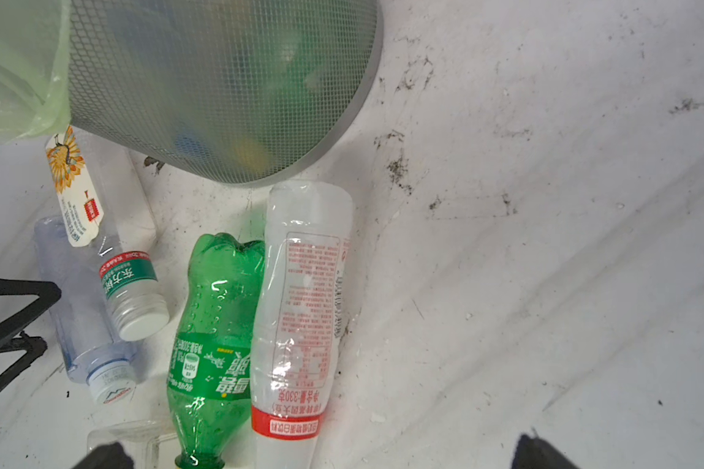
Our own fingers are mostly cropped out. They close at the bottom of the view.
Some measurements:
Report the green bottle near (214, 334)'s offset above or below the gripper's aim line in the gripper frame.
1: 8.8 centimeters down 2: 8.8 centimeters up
1

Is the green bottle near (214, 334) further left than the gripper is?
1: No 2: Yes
2

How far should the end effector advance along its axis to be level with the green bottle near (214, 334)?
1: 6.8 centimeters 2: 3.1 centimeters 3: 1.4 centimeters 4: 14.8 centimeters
4

